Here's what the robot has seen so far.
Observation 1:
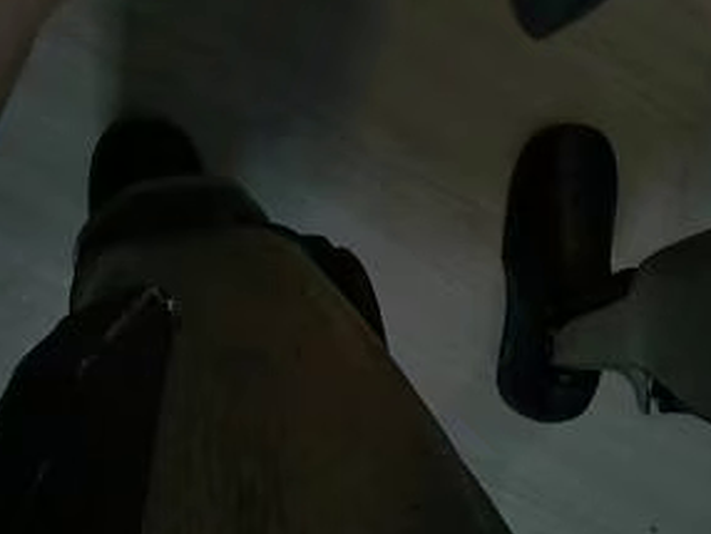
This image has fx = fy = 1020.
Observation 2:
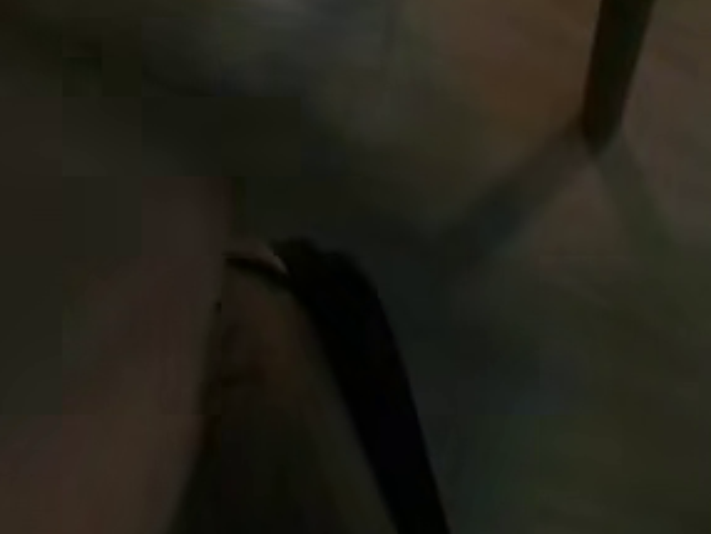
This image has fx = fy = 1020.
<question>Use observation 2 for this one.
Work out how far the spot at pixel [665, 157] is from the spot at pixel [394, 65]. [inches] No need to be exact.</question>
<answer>5 in</answer>
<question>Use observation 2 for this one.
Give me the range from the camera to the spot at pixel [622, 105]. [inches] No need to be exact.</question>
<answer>18 in</answer>
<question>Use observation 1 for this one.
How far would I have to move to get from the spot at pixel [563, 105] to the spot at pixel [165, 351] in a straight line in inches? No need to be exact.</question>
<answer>20 in</answer>
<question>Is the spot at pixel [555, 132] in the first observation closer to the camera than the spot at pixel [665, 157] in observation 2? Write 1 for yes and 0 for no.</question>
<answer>0</answer>
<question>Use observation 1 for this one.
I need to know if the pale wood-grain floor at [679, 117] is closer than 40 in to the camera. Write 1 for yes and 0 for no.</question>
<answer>1</answer>
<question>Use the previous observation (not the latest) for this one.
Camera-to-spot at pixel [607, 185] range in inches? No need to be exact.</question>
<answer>23 in</answer>
